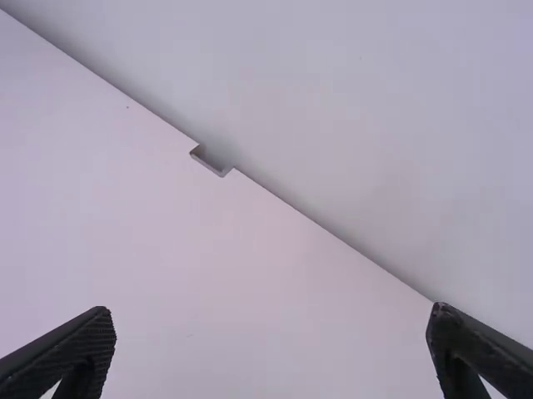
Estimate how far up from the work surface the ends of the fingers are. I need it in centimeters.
approx. 27.4cm
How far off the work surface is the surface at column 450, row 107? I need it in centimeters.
approx. 23.7cm
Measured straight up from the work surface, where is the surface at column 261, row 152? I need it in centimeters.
approx. 4.0cm
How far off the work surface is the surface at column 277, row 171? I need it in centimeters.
approx. 2.8cm
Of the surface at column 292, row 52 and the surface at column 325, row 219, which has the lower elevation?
the surface at column 325, row 219
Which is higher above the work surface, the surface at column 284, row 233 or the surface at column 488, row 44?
the surface at column 488, row 44
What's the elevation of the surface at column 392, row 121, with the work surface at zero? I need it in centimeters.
approx. 19.0cm
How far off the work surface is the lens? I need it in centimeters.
approx. 36.5cm
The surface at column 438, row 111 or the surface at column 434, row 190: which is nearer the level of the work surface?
the surface at column 434, row 190
